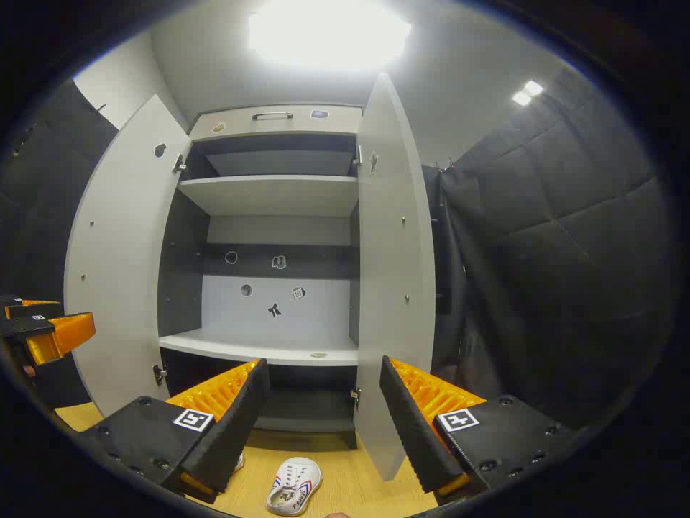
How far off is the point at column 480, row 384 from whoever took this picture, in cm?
79.7 centimeters

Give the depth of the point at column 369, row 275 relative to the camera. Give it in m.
0.387 meters

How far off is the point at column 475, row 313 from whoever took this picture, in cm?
97.9 centimeters

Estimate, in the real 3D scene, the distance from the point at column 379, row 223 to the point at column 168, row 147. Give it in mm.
518 millimeters

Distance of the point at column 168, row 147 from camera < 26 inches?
yep

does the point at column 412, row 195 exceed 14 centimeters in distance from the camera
yep

